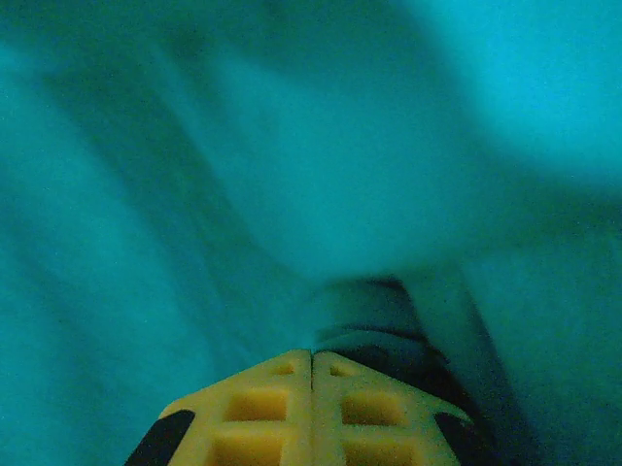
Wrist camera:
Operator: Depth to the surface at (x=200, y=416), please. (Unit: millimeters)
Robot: 62
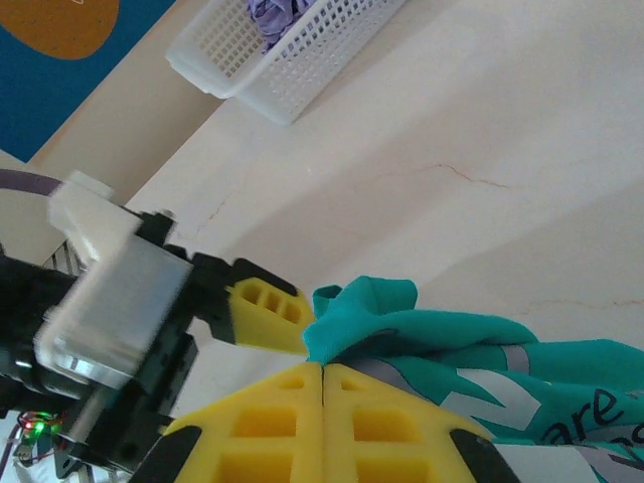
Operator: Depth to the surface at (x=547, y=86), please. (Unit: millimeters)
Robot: 352
